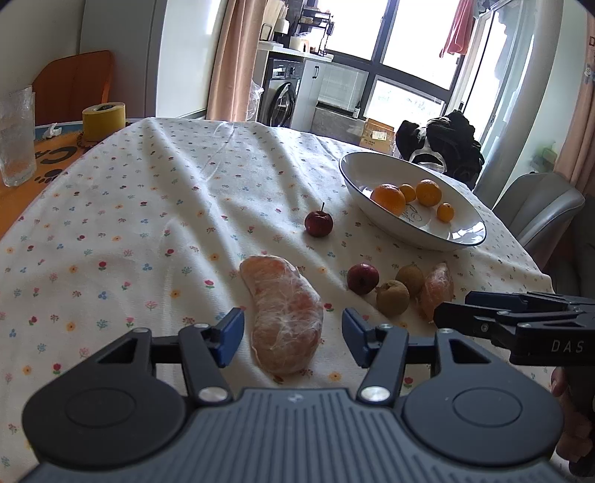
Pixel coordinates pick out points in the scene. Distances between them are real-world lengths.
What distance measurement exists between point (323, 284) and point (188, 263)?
0.336ft

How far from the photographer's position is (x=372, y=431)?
0.151ft

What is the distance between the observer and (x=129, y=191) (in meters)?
0.248

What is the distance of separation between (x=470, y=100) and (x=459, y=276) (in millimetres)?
2133

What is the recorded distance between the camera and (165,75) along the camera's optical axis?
732mm

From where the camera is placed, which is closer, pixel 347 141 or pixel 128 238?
pixel 128 238

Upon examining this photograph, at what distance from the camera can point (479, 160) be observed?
101.5cm

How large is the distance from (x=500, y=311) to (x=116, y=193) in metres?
0.341

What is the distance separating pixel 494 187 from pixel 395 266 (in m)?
1.253

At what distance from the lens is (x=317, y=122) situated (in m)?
2.673

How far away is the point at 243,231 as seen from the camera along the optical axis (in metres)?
0.242

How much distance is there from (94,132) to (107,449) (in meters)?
0.468

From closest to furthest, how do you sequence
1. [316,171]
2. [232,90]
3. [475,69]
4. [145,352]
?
[145,352], [316,171], [232,90], [475,69]

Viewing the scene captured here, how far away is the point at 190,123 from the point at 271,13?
1.401 metres

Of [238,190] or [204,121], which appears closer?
[238,190]

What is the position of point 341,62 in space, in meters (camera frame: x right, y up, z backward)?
(0.485, 1.863, -2.301)

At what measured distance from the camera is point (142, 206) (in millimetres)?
236

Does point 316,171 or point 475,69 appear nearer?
point 316,171

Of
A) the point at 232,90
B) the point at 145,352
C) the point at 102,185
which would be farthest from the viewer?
the point at 232,90

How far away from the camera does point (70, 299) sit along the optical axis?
5.66 inches

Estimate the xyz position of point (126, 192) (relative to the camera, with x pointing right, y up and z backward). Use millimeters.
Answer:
(-175, 58, -247)

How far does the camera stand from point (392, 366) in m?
0.070

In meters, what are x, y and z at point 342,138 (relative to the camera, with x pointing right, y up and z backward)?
(0.503, 1.136, -2.681)
